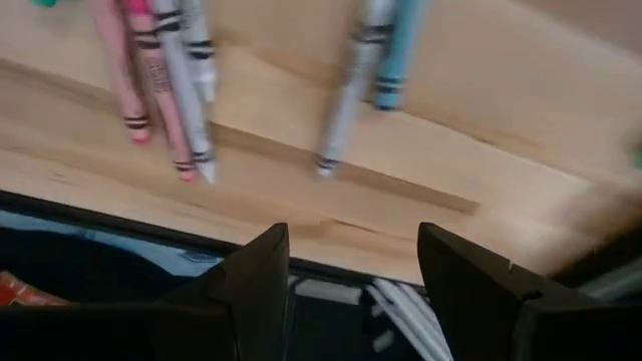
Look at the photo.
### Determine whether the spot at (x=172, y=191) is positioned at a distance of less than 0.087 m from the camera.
no

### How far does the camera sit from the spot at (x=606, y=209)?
0.175 m

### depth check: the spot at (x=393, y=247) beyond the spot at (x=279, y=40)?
yes

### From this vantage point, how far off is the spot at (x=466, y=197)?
0.174 m

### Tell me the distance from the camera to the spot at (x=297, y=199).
0.183 m

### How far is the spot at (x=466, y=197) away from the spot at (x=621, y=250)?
0.104 m

